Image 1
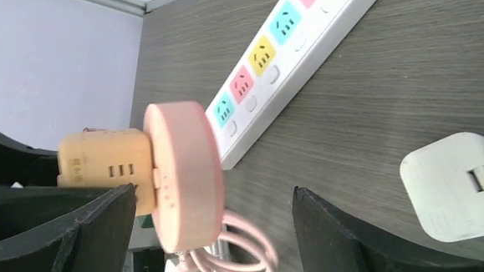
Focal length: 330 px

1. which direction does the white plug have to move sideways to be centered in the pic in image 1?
left
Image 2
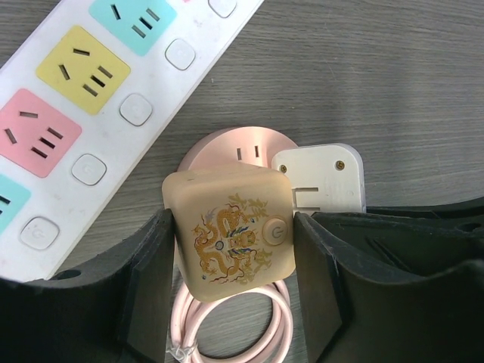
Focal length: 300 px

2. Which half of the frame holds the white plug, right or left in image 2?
right
